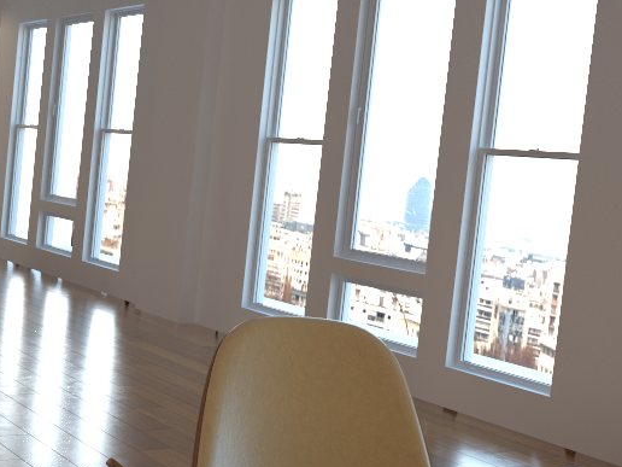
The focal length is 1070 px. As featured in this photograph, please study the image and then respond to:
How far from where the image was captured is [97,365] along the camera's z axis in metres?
5.71

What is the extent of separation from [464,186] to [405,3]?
4.11 ft

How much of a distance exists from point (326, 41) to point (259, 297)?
172 cm

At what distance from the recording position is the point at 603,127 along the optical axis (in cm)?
468

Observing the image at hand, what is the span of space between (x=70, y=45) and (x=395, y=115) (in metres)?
4.91

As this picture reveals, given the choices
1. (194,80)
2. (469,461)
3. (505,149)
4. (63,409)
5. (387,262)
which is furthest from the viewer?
(194,80)

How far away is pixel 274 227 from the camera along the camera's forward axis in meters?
7.02

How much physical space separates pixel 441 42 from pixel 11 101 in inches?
252

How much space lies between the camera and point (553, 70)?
5112 millimetres

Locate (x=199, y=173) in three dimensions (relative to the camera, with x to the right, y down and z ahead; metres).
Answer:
(-0.77, -0.42, 7.58)

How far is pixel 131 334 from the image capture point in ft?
22.5

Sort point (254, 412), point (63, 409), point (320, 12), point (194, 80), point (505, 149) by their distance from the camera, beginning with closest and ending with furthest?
point (254, 412) < point (63, 409) < point (505, 149) < point (320, 12) < point (194, 80)

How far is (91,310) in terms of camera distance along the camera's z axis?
7792 mm

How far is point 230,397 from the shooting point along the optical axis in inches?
93.3

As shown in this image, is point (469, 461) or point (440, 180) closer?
point (469, 461)

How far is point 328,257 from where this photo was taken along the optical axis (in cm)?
636

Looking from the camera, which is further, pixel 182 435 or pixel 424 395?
pixel 424 395

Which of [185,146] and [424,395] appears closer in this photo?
[424,395]

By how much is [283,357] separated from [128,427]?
6.85 ft

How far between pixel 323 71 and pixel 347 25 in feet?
1.51

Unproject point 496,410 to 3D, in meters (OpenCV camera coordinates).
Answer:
(0.90, 0.86, 5.12)

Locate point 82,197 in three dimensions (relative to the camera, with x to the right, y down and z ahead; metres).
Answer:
(-1.94, -0.31, 9.42)

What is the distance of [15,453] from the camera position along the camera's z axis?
388 cm
